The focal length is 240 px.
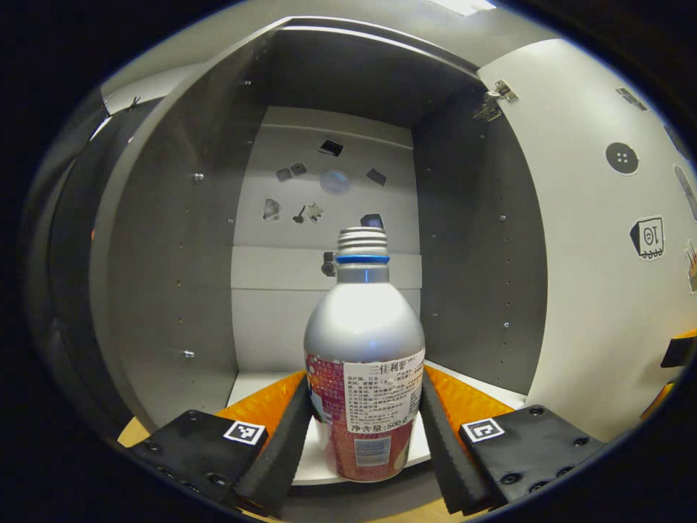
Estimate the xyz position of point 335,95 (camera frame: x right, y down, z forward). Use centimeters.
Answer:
(-3.5, -39.3, 36.7)

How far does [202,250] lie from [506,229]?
0.359m

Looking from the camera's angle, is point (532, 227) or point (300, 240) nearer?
point (532, 227)

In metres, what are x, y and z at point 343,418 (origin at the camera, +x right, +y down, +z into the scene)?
(-0.004, 0.086, 0.088)

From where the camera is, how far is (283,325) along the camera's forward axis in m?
0.346

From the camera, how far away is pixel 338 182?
41.5 cm

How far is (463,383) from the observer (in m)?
0.099

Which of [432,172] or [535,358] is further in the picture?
[432,172]

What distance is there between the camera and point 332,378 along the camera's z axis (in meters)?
0.091

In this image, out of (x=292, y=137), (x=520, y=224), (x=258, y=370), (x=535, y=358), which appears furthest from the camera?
(x=292, y=137)

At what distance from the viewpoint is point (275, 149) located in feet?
1.282

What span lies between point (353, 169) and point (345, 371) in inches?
16.91

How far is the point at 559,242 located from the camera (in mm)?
167

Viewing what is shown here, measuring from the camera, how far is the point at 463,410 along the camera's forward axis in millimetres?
75

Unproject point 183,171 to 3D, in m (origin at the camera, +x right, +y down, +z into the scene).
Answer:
(-0.126, -0.077, 0.130)

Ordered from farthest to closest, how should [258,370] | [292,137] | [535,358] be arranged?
[292,137], [258,370], [535,358]

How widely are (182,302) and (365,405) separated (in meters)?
0.161

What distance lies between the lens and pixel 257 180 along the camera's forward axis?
0.372 meters

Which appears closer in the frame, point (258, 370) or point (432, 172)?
point (258, 370)

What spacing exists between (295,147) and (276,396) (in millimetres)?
459

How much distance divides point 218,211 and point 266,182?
0.523 feet

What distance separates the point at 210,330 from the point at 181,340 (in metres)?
0.083

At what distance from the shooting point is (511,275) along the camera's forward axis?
24.0 centimetres
